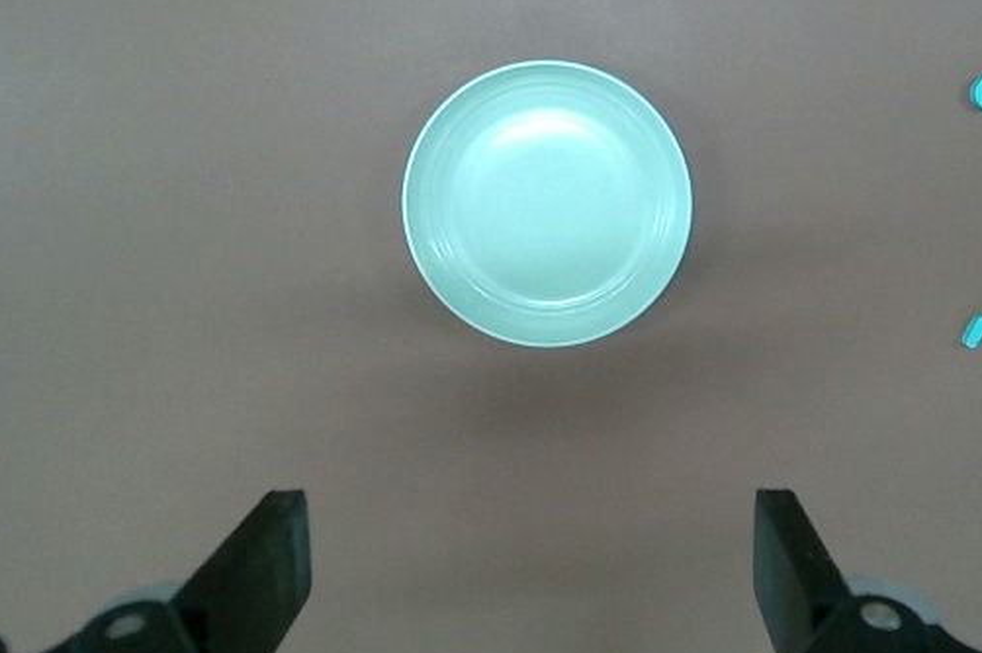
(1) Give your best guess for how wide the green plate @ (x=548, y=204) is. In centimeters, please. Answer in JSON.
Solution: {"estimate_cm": 19.8}
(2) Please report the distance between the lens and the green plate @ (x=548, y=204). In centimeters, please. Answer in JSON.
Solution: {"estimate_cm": 53.5}
